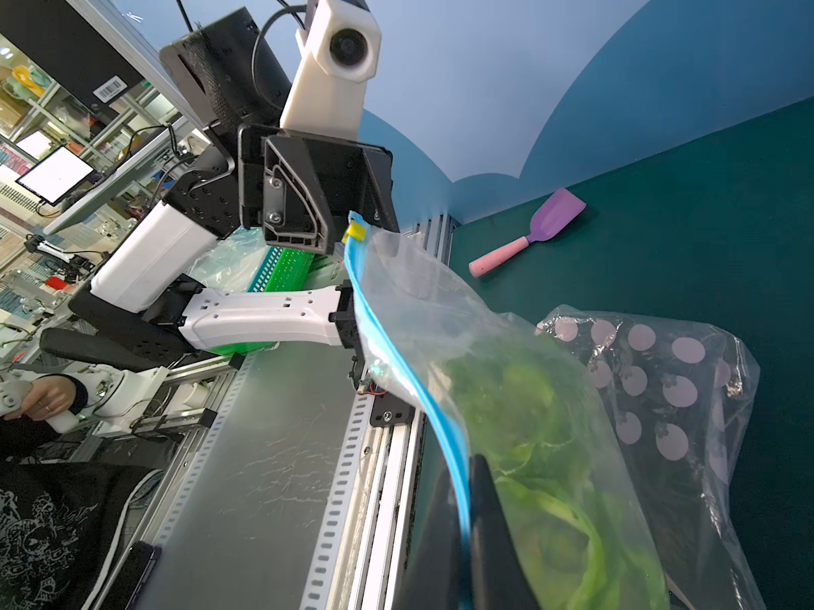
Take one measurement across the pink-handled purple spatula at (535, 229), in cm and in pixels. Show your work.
True size ≈ 19.4 cm
Opposite edges: (481, 275), (575, 197)
Size in pixels = √((575 - 481)² + (275 - 197)²) = 122 px
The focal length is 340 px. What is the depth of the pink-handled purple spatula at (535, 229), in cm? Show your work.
Depth = focal length · true size / size in pixels = 340 · 19.4 / 122 = 54.1 cm
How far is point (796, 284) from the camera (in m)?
0.349
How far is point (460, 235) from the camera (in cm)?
70.3
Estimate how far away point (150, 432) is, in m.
0.803
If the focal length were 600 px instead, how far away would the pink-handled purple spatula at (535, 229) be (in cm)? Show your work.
Depth = focal length · true size / size in pixels = 600 · 19.4 / 122 = 95.4 cm
